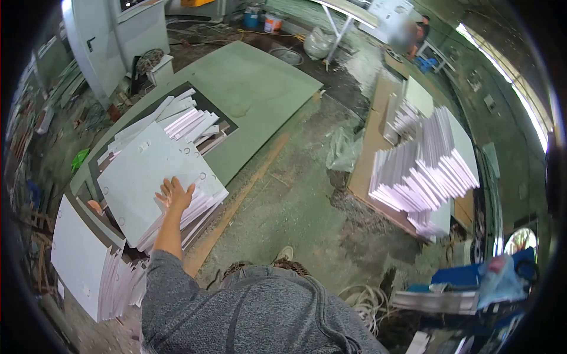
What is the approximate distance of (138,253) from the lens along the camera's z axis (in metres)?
0.526

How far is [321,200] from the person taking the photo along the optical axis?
135.8 centimetres

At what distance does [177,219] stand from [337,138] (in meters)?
1.506

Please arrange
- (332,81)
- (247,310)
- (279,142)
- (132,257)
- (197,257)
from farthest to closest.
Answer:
(332,81) > (279,142) > (197,257) > (132,257) > (247,310)

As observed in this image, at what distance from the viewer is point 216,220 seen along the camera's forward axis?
1.126m

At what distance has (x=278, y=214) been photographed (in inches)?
49.15

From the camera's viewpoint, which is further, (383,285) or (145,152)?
(383,285)

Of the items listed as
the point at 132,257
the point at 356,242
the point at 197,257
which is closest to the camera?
the point at 132,257

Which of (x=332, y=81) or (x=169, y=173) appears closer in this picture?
(x=169, y=173)

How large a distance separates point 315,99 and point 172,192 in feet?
5.263

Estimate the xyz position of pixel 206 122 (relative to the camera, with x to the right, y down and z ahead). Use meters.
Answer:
(-0.468, -0.316, 1.023)

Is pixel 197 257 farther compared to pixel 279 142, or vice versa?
pixel 279 142

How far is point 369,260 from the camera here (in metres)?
1.175

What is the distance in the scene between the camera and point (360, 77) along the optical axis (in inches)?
84.40

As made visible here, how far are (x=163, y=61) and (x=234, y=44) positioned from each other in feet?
2.317

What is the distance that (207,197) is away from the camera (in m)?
0.669

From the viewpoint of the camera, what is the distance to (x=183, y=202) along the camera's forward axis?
1.495ft

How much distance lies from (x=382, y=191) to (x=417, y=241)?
833 millimetres

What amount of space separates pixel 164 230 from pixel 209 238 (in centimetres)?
82.0

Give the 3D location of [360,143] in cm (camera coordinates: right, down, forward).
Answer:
(66.3, -26.2, 144.4)

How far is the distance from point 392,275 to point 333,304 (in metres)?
1.236

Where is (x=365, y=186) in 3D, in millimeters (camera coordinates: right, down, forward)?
(626, 90, 1280)

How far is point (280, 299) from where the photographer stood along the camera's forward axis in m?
0.207
